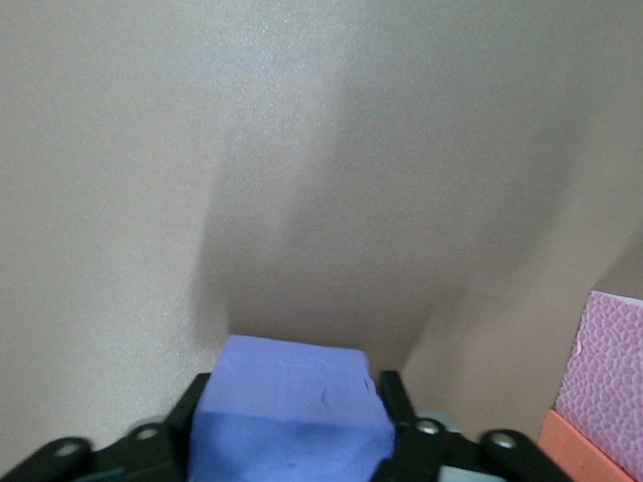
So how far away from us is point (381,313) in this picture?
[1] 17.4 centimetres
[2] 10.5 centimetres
1
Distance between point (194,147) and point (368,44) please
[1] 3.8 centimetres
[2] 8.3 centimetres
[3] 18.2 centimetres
2
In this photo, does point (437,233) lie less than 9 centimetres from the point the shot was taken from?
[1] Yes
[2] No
2
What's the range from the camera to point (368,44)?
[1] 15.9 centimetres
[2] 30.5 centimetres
1
